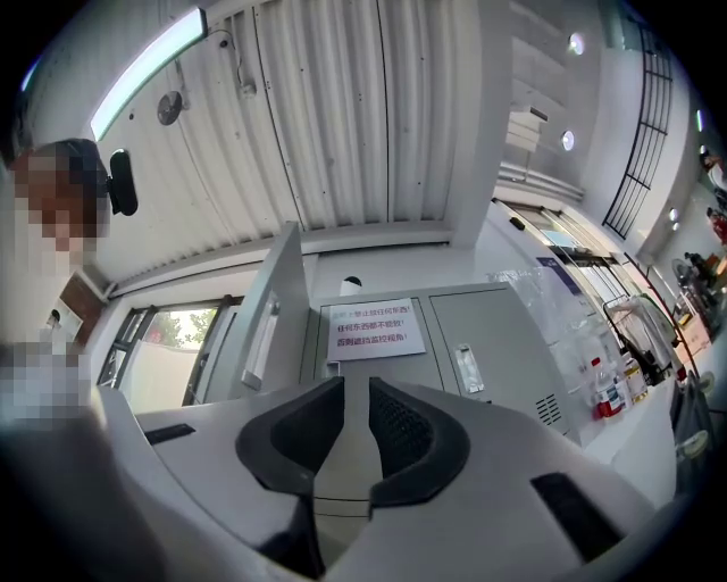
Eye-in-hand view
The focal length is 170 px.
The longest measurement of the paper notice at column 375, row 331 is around 21.3 cm.
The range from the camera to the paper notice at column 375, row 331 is 38.9 cm.
